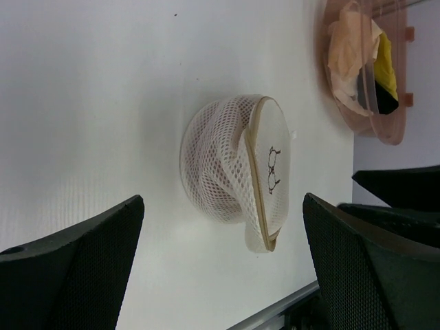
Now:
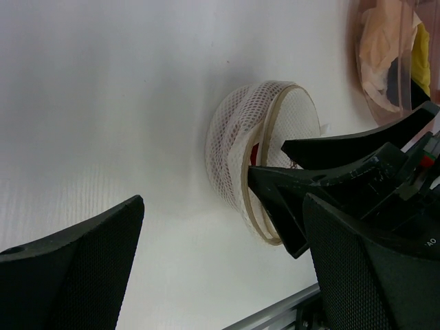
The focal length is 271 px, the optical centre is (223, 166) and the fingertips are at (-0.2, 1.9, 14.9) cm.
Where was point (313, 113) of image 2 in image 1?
[283, 123]
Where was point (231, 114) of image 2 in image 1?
[203, 132]
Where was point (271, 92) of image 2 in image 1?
[241, 107]
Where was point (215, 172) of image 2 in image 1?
[191, 185]
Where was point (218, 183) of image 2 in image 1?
[195, 195]
